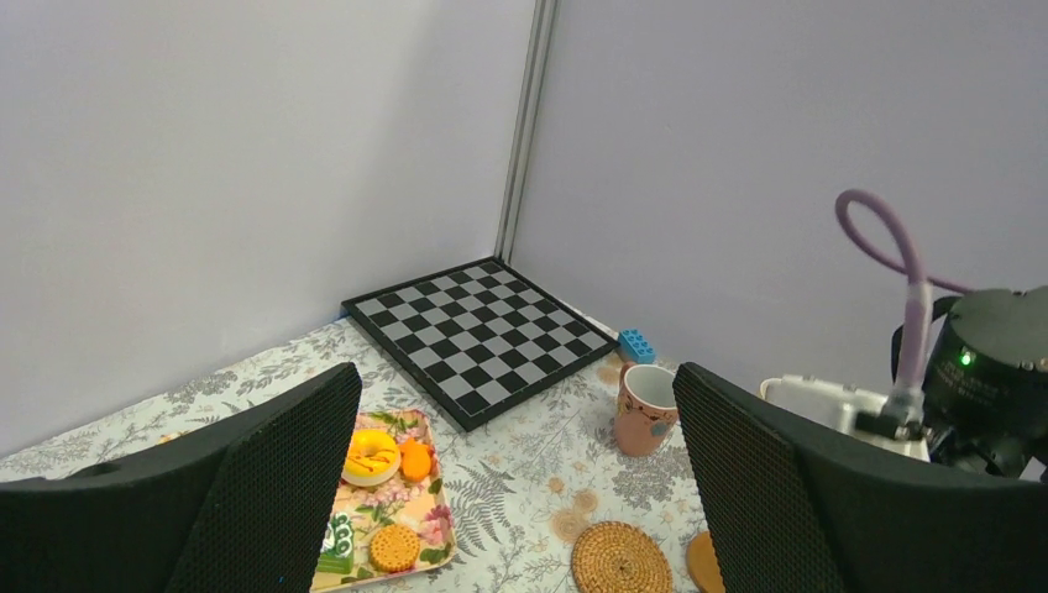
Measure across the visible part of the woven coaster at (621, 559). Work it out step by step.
True size ≈ 10.4 cm
Edges: (571, 557), (664, 557)
Size in pixels = 664 − 571 = 93 px
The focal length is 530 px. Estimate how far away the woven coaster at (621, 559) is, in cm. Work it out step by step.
Depth = focal length × true size ÷ size in pixels = 530 × 10.4 ÷ 93 = 59.3 cm
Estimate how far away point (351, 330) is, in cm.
80.5
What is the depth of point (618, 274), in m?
0.96
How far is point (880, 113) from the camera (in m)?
0.65
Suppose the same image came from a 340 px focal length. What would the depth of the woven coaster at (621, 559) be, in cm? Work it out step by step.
Depth = focal length × true size ÷ size in pixels = 340 × 10.4 ÷ 93 = 38.0 cm
